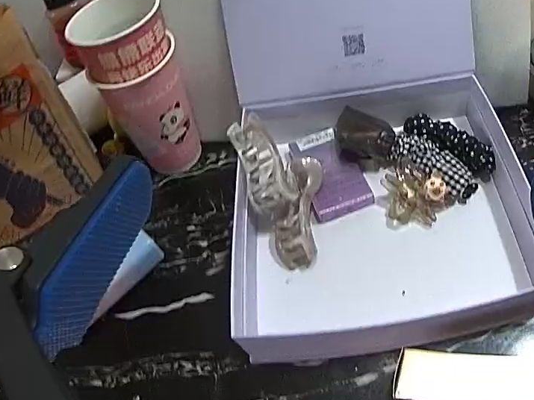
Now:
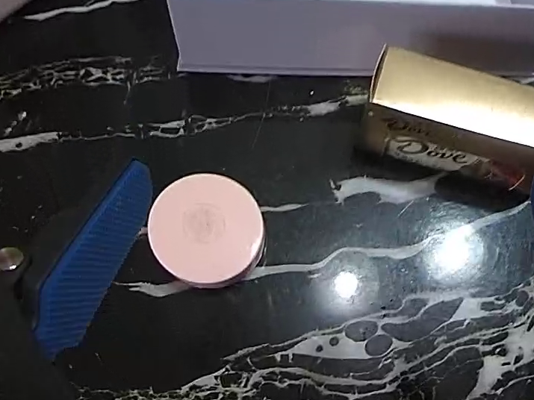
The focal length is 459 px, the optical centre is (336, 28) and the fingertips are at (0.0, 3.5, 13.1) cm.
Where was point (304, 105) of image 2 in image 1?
[351, 379]
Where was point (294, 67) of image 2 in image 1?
[340, 353]
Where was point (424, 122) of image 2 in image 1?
out of view
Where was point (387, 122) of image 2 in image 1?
out of view
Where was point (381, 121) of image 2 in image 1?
out of view
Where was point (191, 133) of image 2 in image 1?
out of view
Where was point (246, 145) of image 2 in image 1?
out of view
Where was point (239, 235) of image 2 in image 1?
out of view
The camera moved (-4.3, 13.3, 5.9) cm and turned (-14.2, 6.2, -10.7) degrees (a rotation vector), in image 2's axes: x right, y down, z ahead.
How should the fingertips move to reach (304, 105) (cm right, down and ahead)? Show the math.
In image 1: (351, 379)
Lens distortion: too large to triangulate
Depth by eye ≈ 24.7 cm
Right of the camera = (x - centre x) × depth / focal length = (304 - 336) × 24.7 / 459 = -1.7 cm
Down from the camera = (y - centre y) × depth / focal length = (105 - 28) × 24.7 / 459 = 4.1 cm
Offset = (right, down, depth) - fingertips = (-1.7, 4.1, 24.7) - (0.0, 3.5, 13.1) = (-1.7, 0.6, 11.6) cm
Between the fingers? no
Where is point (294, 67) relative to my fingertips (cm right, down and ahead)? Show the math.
In image 1: (340, 353)
Lens distortion: too large to triangulate
Depth by eye ≈ 25.6 cm
Right of the camera = (x - centre x) × depth / focal length = (294 - 336) × 25.6 / 459 = -2.3 cm
Down from the camera = (y - centre y) × depth / focal length = (67 - 28) × 25.6 / 459 = 2.2 cm
Offset = (right, down, depth) - fingertips = (-2.3, 2.2, 25.6) - (0.0, 3.5, 13.1) = (-2.3, -1.3, 12.5) cm
Between the fingers? no
